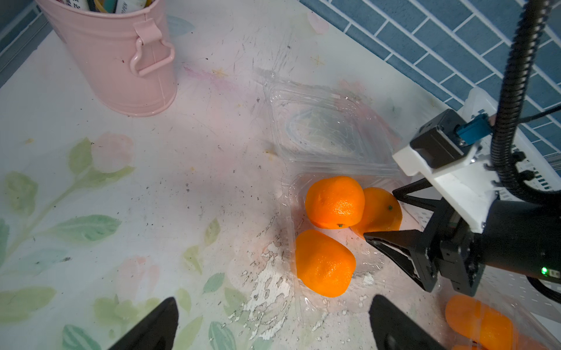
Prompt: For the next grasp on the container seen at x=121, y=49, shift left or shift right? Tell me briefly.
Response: Easy: left.

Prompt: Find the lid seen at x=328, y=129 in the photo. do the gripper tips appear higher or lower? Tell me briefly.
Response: The gripper tips are lower in the photo.

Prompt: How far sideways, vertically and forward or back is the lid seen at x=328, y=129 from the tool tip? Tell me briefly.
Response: Should be 9.6 centimeters to the right, 1.6 centimeters up and 28.9 centimeters forward.

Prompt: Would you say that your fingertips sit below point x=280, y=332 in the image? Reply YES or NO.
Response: NO.

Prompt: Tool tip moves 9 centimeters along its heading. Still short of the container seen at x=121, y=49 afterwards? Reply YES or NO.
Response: YES.

